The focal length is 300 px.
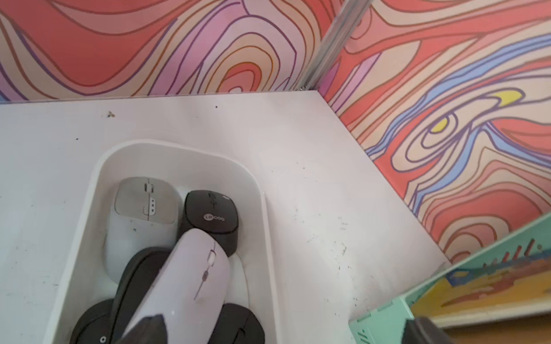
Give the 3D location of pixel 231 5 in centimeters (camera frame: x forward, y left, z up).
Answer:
(45.5, 6.7, 23.9)

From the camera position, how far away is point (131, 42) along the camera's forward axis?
1.401 feet

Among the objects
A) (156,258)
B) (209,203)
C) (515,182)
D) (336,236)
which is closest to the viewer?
(156,258)

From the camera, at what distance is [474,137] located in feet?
1.64

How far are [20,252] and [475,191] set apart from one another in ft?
2.06

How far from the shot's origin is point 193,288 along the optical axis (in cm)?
23.1

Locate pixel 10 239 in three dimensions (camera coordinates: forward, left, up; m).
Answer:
(0.268, 0.227, -0.054)

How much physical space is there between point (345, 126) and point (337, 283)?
0.39 m

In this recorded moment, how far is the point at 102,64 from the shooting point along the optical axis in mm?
429

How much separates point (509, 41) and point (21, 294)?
66.8 centimetres

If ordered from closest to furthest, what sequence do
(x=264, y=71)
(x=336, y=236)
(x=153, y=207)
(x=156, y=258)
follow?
(x=156, y=258), (x=153, y=207), (x=336, y=236), (x=264, y=71)

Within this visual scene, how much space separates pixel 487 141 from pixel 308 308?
407mm

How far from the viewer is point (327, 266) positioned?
395 millimetres

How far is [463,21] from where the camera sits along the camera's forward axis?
482 mm

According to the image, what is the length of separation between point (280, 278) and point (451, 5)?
19.93 inches

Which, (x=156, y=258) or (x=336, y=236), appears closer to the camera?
(x=156, y=258)

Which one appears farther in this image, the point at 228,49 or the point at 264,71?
the point at 264,71

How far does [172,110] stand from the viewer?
443mm

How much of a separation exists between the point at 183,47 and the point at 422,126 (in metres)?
0.45

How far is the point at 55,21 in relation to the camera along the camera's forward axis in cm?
36.3

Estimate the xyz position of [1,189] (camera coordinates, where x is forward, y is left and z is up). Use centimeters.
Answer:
(28.7, 25.2, -1.5)

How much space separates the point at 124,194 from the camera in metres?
0.29

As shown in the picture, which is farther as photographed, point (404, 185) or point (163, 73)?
point (404, 185)
